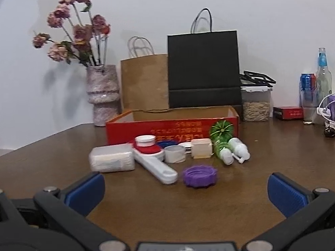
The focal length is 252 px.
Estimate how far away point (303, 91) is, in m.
0.869
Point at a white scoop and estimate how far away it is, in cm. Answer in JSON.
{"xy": [156, 170], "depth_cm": 41.7}
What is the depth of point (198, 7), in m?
0.923
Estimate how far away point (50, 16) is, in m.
0.826
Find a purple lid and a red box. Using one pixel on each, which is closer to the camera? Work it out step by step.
Purple lid: pixel (199, 177), depth ~ 37.1 cm
Red box: pixel (171, 125), depth ~ 58.2 cm
Comparison: 37.1 < 58.2
Closer: purple lid
